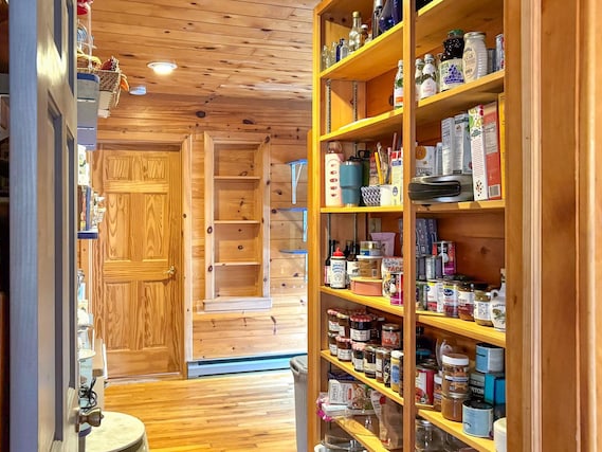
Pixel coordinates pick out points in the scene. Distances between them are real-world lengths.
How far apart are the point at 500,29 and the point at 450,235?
685 millimetres

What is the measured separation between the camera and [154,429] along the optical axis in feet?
12.9

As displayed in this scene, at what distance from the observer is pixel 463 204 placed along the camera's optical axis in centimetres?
162

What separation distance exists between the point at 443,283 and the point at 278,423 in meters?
2.53

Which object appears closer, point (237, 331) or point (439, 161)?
point (439, 161)

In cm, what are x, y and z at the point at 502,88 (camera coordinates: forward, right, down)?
(152, 52, -35)

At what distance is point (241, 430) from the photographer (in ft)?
12.8

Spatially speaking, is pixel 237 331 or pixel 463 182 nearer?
pixel 463 182

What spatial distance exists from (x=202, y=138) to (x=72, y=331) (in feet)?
13.1

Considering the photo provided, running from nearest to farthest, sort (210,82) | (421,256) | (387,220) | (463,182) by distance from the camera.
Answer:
(463,182) < (421,256) < (387,220) < (210,82)

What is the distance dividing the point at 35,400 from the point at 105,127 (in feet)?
14.9

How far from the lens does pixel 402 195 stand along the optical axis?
1967 millimetres

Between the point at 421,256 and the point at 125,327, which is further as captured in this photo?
the point at 125,327

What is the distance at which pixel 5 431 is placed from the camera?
30.5 inches

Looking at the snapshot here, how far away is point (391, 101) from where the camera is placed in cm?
243

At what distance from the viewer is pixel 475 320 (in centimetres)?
165

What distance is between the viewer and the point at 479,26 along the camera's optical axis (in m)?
1.85

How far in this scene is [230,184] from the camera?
5.38 m

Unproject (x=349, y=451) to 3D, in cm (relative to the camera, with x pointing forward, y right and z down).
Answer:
(247, 20, 94)

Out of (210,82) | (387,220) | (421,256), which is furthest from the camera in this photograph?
(210,82)

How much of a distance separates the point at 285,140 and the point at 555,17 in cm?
469

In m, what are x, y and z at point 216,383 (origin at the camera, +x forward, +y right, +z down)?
(4.95, -0.70, 1.31)

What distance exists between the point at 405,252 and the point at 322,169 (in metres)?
0.81
